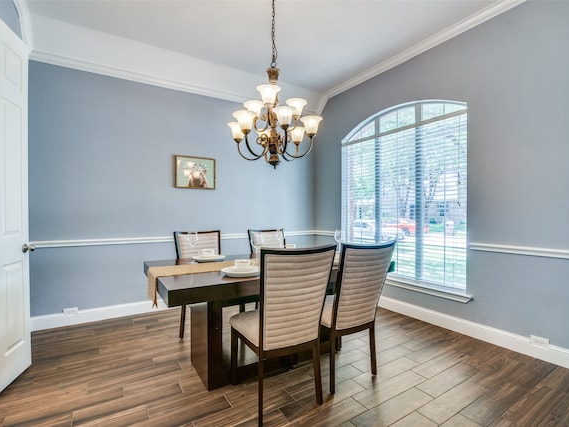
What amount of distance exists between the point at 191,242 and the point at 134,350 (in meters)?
1.03

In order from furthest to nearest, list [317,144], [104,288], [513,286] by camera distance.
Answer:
[317,144]
[104,288]
[513,286]

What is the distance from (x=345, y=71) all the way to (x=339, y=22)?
105cm

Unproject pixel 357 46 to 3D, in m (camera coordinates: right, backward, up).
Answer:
(0.80, -3.30, 1.83)

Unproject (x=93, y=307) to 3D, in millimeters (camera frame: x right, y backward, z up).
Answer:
(-2046, -3328, -1010)

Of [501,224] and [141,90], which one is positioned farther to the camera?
[141,90]

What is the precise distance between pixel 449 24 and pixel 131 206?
3816 millimetres

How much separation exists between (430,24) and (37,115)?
395 centimetres

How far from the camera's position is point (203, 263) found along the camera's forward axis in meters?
2.45

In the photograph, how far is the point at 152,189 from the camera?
3.62 meters

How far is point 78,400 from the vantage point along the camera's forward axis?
194cm

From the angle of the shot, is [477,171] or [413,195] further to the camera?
[413,195]

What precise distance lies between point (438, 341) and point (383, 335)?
18.9 inches

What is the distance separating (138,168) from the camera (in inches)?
140

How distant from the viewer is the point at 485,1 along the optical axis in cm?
254

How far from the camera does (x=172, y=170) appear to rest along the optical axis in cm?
373

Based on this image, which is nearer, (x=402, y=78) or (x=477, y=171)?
(x=477, y=171)

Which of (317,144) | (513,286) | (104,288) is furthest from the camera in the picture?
(317,144)

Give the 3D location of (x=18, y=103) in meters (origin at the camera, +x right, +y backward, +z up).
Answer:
(-1.92, -2.26, 0.80)

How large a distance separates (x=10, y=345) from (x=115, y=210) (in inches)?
63.0

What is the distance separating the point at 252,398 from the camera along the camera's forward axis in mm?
1930

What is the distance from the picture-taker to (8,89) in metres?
2.14

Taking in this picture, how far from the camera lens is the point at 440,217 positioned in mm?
3134
